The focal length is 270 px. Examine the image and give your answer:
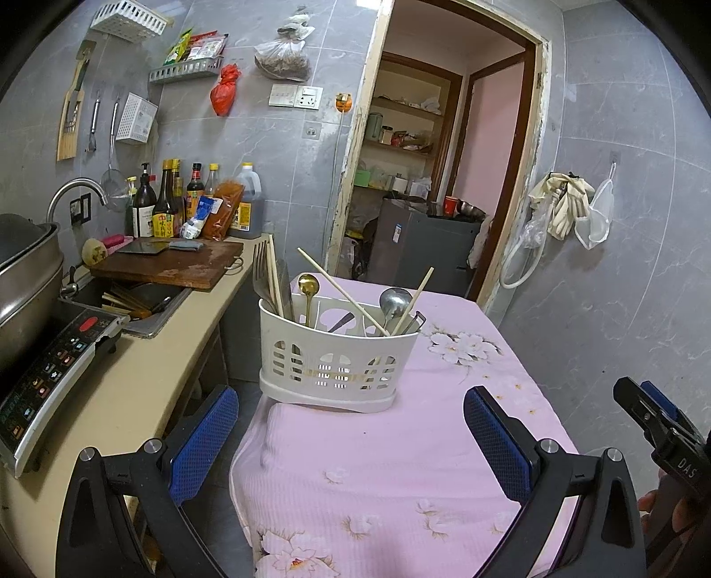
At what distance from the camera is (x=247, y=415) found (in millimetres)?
1108

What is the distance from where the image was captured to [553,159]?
2.590ft

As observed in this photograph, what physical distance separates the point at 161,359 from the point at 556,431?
0.641 meters

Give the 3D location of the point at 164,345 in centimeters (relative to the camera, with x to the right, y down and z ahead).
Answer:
(-28.7, 5.4, 34.9)

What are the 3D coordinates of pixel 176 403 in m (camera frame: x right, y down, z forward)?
(-0.228, 0.121, 0.289)

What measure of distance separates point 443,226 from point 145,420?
1418mm

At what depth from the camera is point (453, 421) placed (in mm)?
350

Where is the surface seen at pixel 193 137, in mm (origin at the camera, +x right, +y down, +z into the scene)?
(-553, -608, 699)

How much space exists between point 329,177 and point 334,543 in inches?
36.83

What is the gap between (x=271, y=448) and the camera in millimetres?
271

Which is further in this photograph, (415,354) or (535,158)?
(535,158)

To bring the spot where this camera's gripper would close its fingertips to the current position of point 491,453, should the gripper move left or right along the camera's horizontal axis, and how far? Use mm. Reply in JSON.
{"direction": "right", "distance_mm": 51}

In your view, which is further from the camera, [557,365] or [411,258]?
[411,258]

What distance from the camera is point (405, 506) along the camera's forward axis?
21.5 cm

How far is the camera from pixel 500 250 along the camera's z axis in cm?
103.8

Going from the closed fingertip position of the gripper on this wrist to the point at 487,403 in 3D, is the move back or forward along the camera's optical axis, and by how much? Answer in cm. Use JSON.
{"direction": "back", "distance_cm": 4.0}

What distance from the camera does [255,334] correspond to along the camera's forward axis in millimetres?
1120

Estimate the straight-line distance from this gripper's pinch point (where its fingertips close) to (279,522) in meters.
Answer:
0.185

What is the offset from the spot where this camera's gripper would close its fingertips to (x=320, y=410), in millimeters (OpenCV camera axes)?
(-39, 94, 204)

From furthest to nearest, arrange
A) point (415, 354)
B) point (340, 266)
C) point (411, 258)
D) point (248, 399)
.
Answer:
point (340, 266) > point (411, 258) > point (248, 399) > point (415, 354)

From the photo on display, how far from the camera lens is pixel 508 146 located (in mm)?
1144

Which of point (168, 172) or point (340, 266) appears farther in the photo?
point (340, 266)

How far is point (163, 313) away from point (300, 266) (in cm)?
62.9

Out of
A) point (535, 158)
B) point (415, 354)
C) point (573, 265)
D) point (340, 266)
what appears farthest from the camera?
point (340, 266)

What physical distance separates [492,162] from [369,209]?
1.023 metres

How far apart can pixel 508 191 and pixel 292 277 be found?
98.1 cm

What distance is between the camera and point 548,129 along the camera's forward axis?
28.59 inches
